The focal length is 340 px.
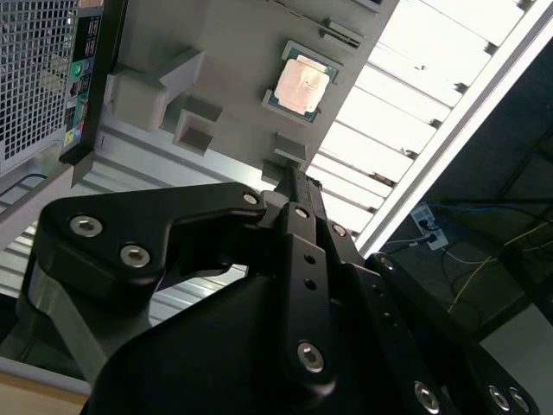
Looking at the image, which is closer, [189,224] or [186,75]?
[189,224]

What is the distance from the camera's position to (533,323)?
1.55m

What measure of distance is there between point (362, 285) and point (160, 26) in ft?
1.03

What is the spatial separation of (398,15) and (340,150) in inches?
5.36

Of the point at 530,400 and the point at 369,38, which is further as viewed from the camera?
the point at 369,38

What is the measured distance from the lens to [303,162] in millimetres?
335

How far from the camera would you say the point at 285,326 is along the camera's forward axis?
0.217 ft

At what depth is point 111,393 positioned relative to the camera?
5.1cm

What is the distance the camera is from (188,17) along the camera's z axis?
30.5 centimetres

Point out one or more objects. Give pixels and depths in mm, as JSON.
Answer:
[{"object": "cpu", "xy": [302, 85], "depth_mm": 318}]

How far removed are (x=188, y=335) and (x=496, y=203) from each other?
58.87 inches

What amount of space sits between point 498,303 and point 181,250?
192.4cm

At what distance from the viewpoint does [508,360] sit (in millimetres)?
1595

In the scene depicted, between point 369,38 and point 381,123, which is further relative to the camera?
point 381,123

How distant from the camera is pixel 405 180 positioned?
38.9 centimetres

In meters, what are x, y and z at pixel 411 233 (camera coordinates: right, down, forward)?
(0.568, 0.117, 1.419)

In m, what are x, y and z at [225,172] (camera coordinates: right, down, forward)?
(-0.058, -0.038, 0.393)

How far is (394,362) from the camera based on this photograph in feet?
0.23
